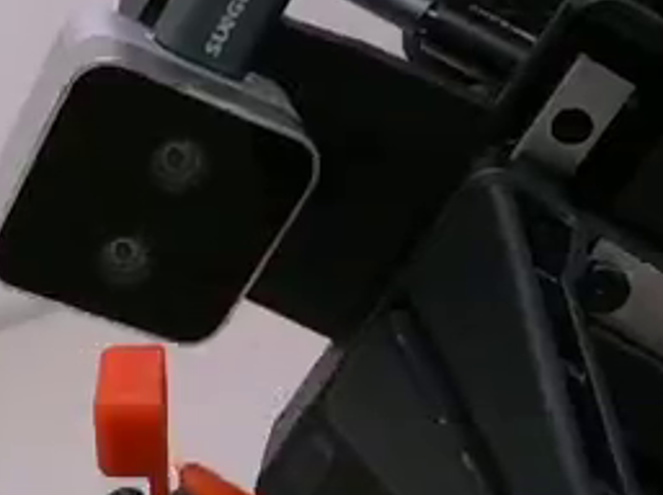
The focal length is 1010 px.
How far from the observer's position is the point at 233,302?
0.162 meters

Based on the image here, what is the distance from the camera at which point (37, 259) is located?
149 millimetres

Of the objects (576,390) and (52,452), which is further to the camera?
(52,452)

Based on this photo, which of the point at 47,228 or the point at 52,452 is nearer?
the point at 47,228

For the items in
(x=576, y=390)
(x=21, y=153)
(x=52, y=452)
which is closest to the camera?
(x=576, y=390)

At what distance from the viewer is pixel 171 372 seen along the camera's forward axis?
0.861 m

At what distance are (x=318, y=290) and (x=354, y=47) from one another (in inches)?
1.64

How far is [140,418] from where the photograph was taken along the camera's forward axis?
7.8cm

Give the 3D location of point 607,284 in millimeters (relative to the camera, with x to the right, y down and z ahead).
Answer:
(36, 5, 144)

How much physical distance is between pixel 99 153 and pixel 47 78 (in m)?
0.015

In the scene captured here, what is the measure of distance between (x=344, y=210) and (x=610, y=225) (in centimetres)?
4.2

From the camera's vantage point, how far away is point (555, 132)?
16.3 cm

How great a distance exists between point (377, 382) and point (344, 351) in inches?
0.58

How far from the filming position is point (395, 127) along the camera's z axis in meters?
0.167

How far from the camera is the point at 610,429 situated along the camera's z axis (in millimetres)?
120

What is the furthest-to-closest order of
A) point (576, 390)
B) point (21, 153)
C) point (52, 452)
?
point (52, 452), point (21, 153), point (576, 390)

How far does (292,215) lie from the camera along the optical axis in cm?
15.7

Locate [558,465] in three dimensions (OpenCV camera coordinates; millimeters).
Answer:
(23, 23, 115)

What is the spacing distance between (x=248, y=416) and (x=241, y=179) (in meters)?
0.652

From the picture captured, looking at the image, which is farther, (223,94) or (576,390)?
(223,94)

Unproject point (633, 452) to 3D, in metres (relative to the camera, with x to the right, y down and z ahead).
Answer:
(0.040, 0.027, 0.147)

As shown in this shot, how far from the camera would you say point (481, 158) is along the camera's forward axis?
0.168 m
